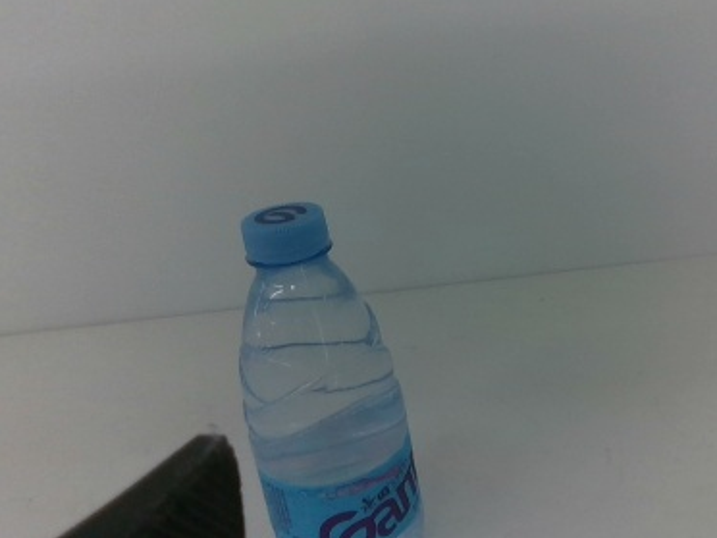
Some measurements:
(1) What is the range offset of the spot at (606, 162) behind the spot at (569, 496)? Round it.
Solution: roughly 0.21 m
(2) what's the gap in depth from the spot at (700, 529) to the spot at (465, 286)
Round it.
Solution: roughly 0.29 m
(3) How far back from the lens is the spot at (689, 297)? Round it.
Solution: roughly 0.58 m
